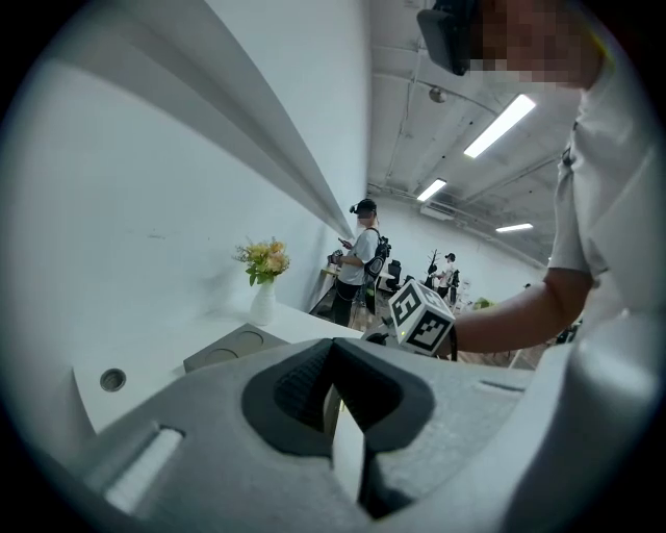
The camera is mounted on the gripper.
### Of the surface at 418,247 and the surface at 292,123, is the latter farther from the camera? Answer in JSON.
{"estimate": false}

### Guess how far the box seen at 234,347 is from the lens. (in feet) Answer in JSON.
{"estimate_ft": 1}

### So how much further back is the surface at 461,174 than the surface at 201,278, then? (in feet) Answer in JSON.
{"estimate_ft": 7}

